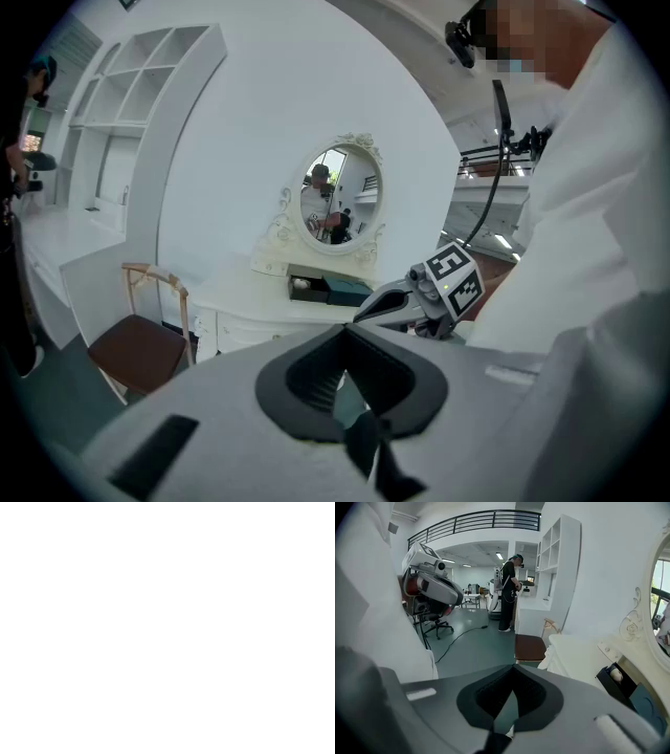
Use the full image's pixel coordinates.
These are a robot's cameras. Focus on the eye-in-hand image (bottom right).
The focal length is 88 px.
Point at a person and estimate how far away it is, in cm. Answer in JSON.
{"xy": [508, 593], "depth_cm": 153.4}
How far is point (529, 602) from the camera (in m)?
1.29
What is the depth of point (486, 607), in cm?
343.0
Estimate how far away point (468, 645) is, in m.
1.46
